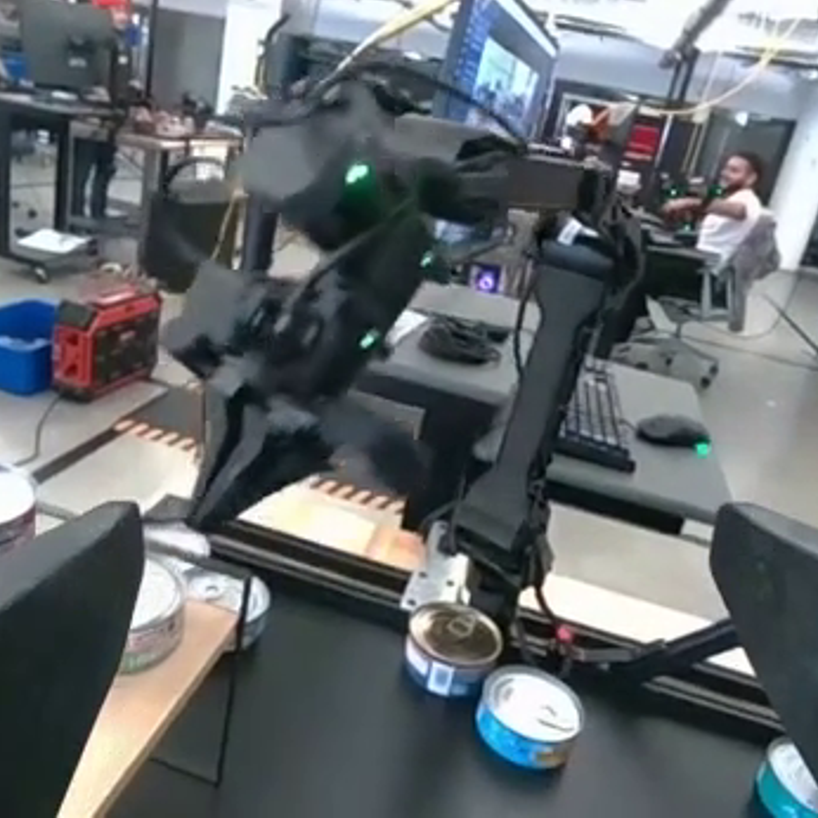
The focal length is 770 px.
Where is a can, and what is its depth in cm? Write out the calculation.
Pixel: (528, 708)
Edges: (482, 697), (574, 739)
Size in pixels = √((574 - 482)² + (739 - 697)²) = 101 px
Actual size ≈ 7.9 cm
Depth = focal length × actual size / size in pixels = 770 × 7.9 / 101 = 60.2 cm
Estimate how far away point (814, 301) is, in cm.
453.1
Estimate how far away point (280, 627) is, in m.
0.725
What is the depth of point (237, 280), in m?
0.389
